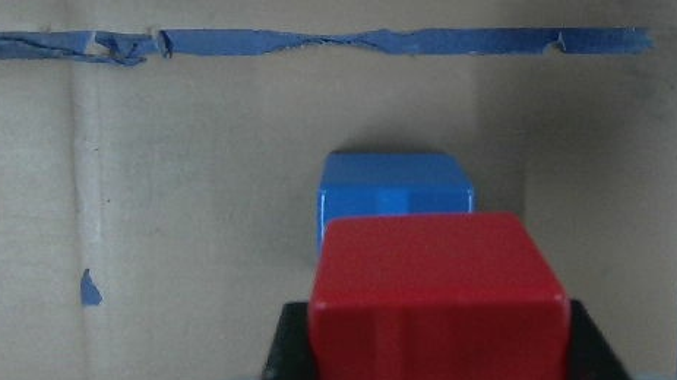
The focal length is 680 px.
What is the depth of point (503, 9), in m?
0.256
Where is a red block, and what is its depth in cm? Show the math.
Pixel: (439, 320)
Edges: (309, 328), (568, 328)
Size in the image = 568 - 309 = 259 px
Physical size ≈ 5.0 cm
Depth = focal length * physical size / size in the image = 680 * 5.0 / 259 = 13.1 cm
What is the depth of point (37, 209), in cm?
26.1
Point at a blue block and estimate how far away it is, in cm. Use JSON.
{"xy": [360, 184], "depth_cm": 21.9}
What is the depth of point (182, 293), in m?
0.267
